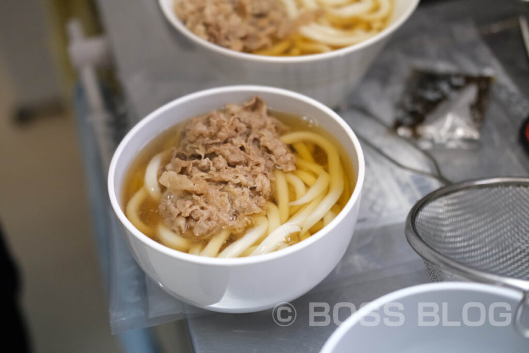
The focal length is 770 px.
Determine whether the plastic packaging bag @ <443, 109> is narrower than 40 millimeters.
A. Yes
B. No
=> B
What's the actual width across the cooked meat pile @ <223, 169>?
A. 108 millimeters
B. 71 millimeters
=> B
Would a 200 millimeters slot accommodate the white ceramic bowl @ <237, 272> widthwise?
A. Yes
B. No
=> A
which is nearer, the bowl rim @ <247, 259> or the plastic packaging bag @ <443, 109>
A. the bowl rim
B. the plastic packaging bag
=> A
